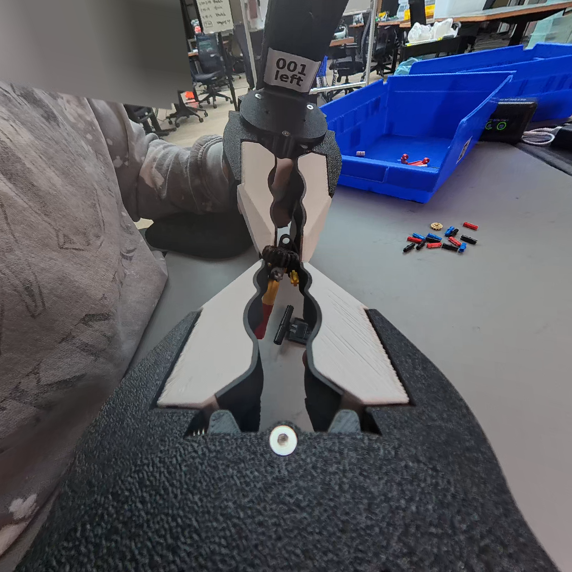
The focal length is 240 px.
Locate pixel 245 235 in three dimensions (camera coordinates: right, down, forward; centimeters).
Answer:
(-5.4, -6.7, 32.1)

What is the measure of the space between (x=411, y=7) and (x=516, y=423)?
3.693m

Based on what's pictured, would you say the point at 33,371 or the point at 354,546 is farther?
the point at 33,371

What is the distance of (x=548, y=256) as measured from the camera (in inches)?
9.76

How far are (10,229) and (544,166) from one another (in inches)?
24.74

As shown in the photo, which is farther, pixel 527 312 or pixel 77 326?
pixel 527 312

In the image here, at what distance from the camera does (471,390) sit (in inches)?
6.78

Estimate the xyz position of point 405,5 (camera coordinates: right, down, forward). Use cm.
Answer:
(184.5, -431.0, 369.2)

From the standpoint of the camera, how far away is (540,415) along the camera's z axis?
15.7cm

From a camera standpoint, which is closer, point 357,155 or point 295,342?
point 295,342

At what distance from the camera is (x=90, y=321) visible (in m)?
0.182

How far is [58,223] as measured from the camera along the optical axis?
0.577 ft

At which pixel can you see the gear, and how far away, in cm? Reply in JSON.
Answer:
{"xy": [280, 253], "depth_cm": 13.9}

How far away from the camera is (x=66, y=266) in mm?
174

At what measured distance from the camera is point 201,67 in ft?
13.992

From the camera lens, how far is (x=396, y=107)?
509 millimetres

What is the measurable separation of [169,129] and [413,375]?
4.887 meters

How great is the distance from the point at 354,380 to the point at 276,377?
139 mm
